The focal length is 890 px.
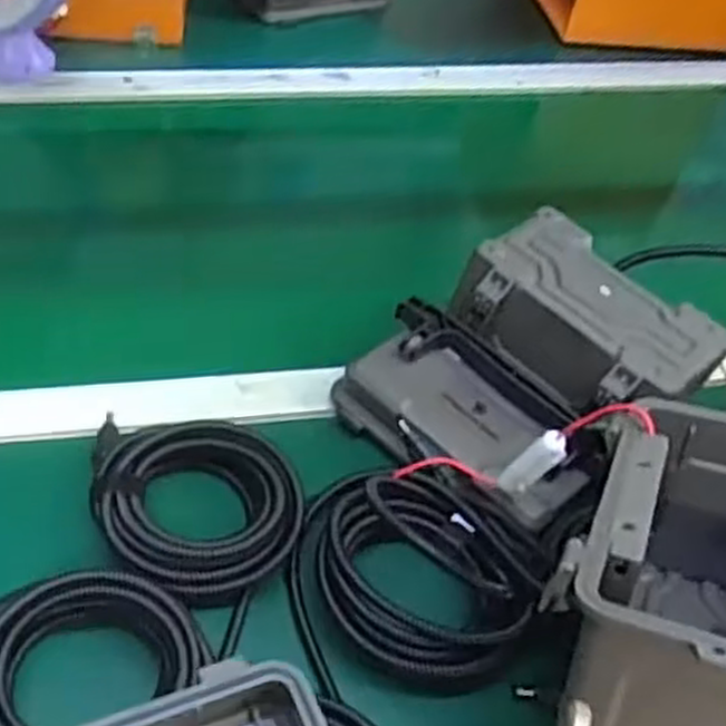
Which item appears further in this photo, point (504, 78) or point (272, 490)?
point (504, 78)

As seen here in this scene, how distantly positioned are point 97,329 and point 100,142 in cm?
24.6

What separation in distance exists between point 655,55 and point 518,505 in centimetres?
79.0

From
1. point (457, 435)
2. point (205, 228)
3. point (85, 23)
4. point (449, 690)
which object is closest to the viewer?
point (449, 690)

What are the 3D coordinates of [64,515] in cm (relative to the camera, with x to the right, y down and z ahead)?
(-19.3, 9.9, 54.3)

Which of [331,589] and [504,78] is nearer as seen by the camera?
[331,589]

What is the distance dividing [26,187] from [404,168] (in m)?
0.487

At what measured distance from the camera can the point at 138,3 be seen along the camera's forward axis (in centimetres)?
94.7

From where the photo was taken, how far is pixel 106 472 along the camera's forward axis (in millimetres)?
514

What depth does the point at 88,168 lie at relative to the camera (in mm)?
1112

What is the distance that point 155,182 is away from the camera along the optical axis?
115.6 cm

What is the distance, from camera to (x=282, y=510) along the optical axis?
1.692 ft

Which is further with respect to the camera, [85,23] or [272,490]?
[85,23]

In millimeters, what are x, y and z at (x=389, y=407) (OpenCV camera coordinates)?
(14, 31, 583)

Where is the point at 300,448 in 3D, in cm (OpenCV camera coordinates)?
(-4.4, 5.9, 59.8)

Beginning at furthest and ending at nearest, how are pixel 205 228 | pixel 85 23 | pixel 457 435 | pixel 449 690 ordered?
pixel 205 228, pixel 85 23, pixel 457 435, pixel 449 690

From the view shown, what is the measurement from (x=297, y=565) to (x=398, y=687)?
3.53 inches

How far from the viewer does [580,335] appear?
59.9cm

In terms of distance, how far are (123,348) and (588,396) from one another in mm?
780

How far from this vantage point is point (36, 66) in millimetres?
870

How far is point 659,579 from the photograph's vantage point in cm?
47.0

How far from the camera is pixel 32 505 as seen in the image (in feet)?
1.758

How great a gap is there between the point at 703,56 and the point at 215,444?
2.825 ft
